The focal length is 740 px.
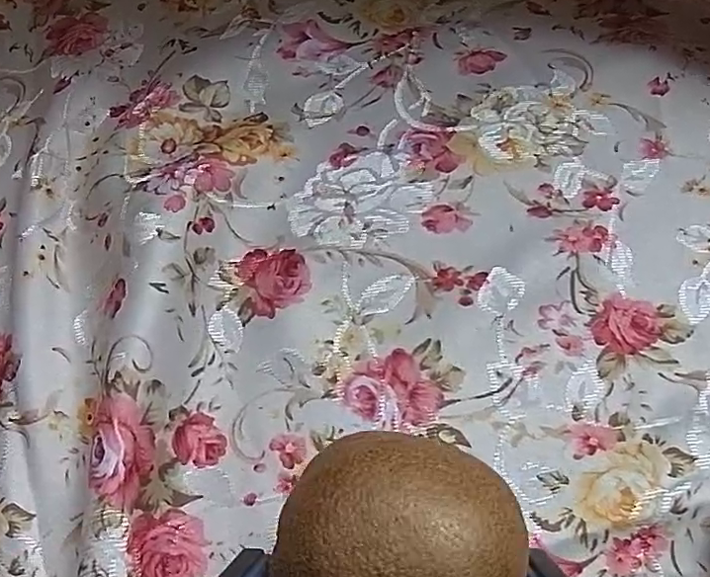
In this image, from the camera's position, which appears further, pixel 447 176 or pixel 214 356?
pixel 447 176

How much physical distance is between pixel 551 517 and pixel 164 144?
0.588 feet

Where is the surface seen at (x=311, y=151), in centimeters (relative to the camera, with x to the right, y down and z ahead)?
(-1.5, -4.8, 25.7)

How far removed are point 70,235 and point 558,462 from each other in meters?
0.18

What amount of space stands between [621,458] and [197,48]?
221 mm

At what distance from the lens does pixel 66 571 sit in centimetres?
19.5

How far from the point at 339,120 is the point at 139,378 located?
11.8cm

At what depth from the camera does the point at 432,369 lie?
21.9 cm

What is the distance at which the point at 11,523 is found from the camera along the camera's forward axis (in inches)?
7.88

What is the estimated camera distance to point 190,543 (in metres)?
0.20

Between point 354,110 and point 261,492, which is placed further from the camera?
point 354,110

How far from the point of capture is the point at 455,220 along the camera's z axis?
0.791 ft

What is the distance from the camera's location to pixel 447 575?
0.11 m

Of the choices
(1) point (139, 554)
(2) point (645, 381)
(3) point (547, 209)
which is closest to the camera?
(1) point (139, 554)

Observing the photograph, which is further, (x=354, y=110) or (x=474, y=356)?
(x=354, y=110)

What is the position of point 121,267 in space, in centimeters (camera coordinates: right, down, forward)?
(-7.3, -0.8, 22.4)

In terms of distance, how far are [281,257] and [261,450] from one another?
0.06 m

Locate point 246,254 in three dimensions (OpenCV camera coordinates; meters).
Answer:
(-0.035, -0.011, 0.239)

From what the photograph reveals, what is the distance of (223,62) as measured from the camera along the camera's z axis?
27.4cm

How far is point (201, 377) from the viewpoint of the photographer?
21.9 centimetres

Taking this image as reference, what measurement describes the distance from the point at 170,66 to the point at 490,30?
12.7 cm

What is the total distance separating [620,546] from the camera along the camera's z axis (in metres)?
0.20

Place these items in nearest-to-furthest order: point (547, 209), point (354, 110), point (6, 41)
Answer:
point (547, 209), point (354, 110), point (6, 41)
